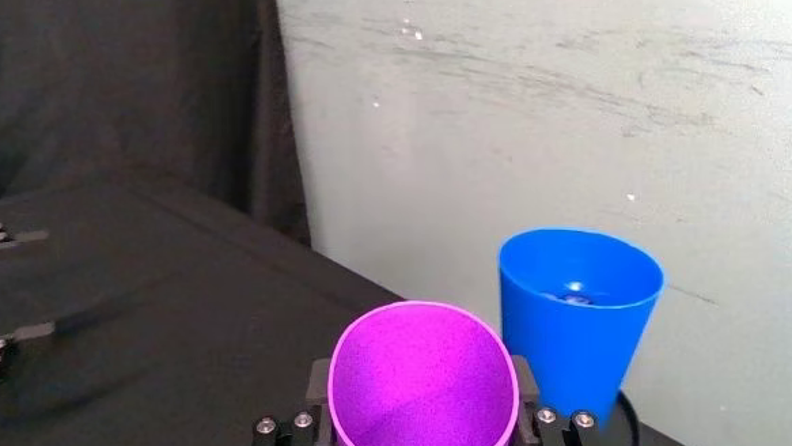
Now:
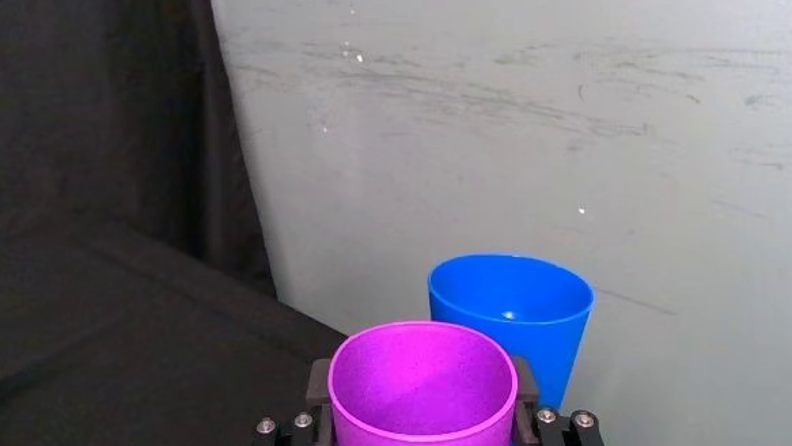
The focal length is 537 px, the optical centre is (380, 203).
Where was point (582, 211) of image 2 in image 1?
[630, 197]
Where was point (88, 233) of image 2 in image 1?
[149, 187]
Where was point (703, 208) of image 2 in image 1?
[755, 200]
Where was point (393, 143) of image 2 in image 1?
[444, 121]
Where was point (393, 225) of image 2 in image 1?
[437, 201]
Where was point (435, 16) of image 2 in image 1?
out of view
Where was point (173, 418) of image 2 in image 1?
[239, 355]
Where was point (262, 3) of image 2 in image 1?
out of view
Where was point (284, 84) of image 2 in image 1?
[339, 58]
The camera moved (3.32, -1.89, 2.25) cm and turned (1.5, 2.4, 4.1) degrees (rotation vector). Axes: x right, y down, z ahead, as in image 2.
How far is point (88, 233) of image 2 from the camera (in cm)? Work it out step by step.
Match in image 1: (149, 187)
Lens distortion: small
Corrected for the turn = (149, 187) rotated by (-1.5, -2.4, -4.1) degrees = (122, 219)
Disparity in x = 122 - 88 = 34 px
Pixels from centre = 122 - 380 = -258 px
Depth = (focal length * move right - pixels from centre * move ahead) / disparity = (537 * 3.32 - (-258) * 2.25) / 34 = (1782.84 - (-580.5)) / 34 = 2363.34 / 34 = 69.5 cm
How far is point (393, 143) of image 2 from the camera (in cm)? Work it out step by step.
Match in image 1: (444, 121)
Lens distortion: small
Corrected for the turn = (444, 121) rotated by (-1.5, -2.4, -4.1) degrees = (416, 132)
Disparity in x = 416 - 393 = 23 px
Pixels from centre = 416 - 380 = 36 px
Depth = (focal length * move right - pixels from centre * move ahead) / disparity = (537 * 3.32 - 36 * 2.25) / 23 = (1782.84 - 81) / 23 = 1701.84 / 23 = 74.0 cm
